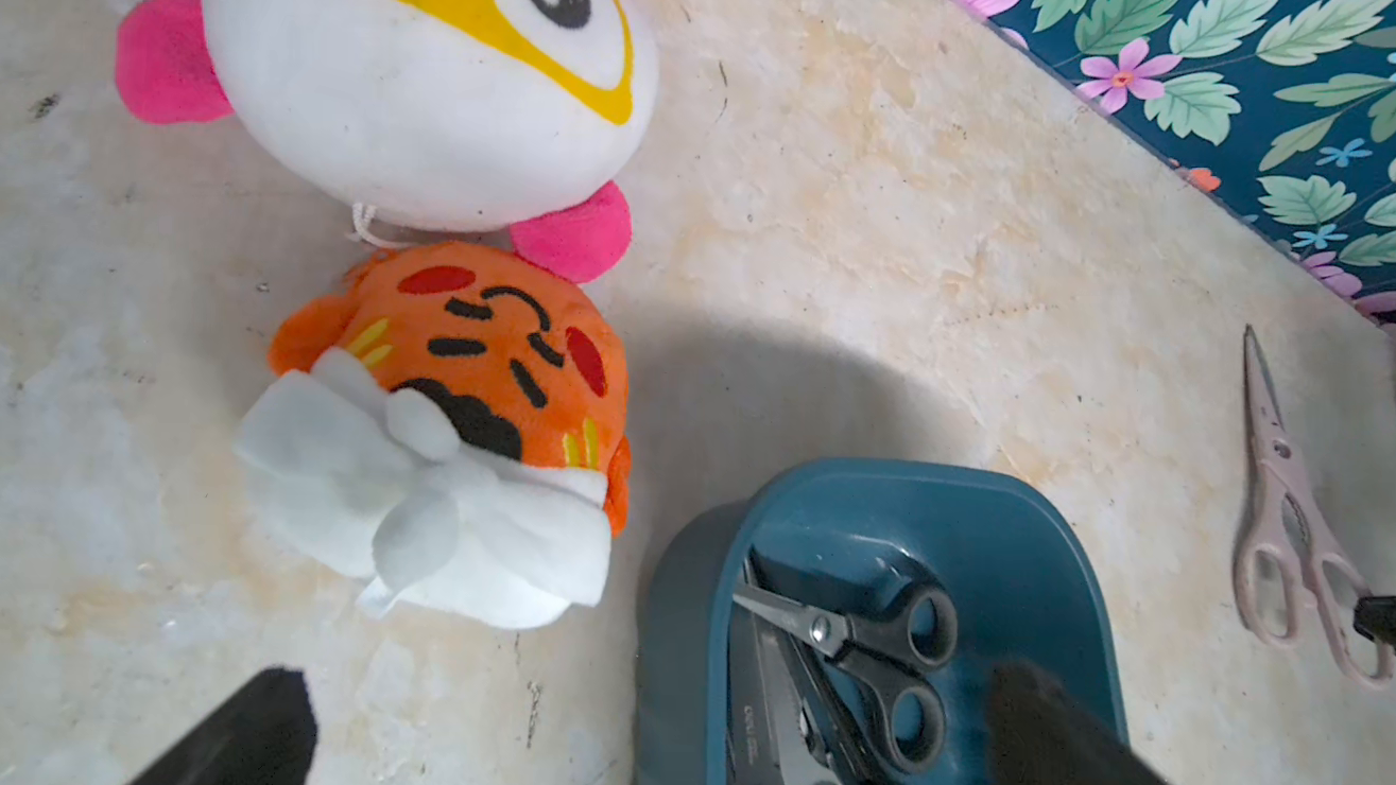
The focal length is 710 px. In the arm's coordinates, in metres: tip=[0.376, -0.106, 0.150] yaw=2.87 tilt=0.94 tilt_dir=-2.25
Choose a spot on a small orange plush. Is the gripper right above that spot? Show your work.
Small orange plush: at (468, 385)
Going straight down, the gripper lands at: (435, 645)
Offset right in the image ~ -0.012 m (measured parallel to the ground, though from here the point appears right of the landing spot)
Offset up in the image ~ 0.057 m
Image right, in the arm's axes = (cos(yaw), sin(yaw)) = (cos(2.87), sin(2.87)) = (-0.963, 0.268)
Image up, in the arm's axes = (-sin(yaw), cos(yaw)) = (-0.268, -0.963)
Move = offset right * image right + offset up * image up = -0.012 * (-0.963, 0.268) + 0.057 * (-0.268, -0.963) = (-0.004, -0.058) m
New position = tip + move = (0.376, -0.106) + (-0.004, -0.058) = (0.372, -0.164) m
Length of the move = sqrt((-0.004)**2 + (-0.058)**2) = 0.058 m
Lined up (within 0.02 m)? 0.058 >= 0.02, so no
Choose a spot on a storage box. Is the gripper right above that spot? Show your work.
Storage box: at (911, 496)
Going straight down, the gripper lands at: (435, 645)
Offset right in the image ~ 0.142 m
Offset up in the image ~ 0.042 m
Image right, in the arm's axes = (cos(yaw), sin(yaw)) = (cos(2.87), sin(2.87)) = (-0.963, 0.268)
Image up, in the arm's axes = (-sin(yaw), cos(yaw)) = (-0.268, -0.963)
Move = offset right * image right + offset up * image up = 0.142 * (-0.963, 0.268) + 0.042 * (-0.268, -0.963) = (-0.148, -0.002) m
New position = tip + move = (0.376, -0.106) + (-0.148, -0.002) = (0.228, -0.108) m
Length of the move = sqrt((-0.148)**2 + (-0.002)**2) = 0.148 m
Lined up (within 0.02 m)? 0.148 >= 0.02, so no
